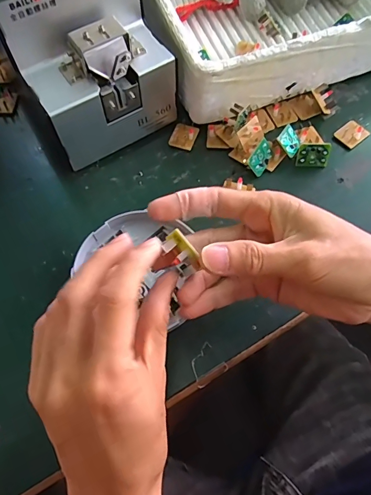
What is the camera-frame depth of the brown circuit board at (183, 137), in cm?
39.0
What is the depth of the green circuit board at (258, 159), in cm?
36.2
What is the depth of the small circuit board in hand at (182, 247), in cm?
22.2
